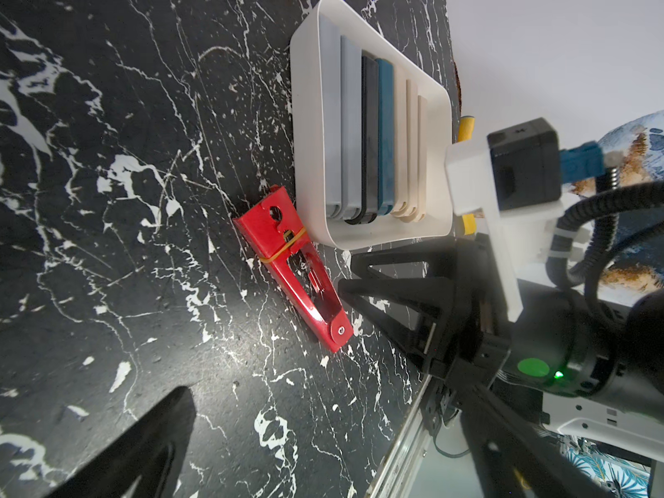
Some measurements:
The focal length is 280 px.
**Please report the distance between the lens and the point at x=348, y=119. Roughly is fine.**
About 23 cm.

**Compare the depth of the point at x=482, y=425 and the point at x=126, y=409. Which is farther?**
The point at x=126, y=409.

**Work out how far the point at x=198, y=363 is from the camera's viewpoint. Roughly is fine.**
About 18 cm.

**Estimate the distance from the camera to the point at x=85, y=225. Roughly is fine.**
About 14 cm.

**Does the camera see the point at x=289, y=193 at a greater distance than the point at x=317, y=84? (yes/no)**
Yes.

